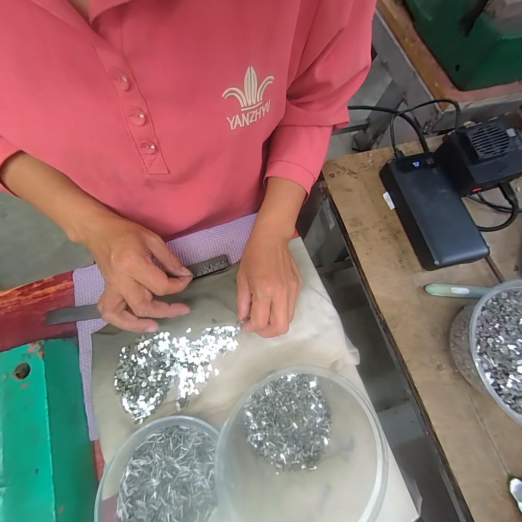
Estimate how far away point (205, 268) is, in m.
0.300
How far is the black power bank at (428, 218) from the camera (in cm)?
29.8
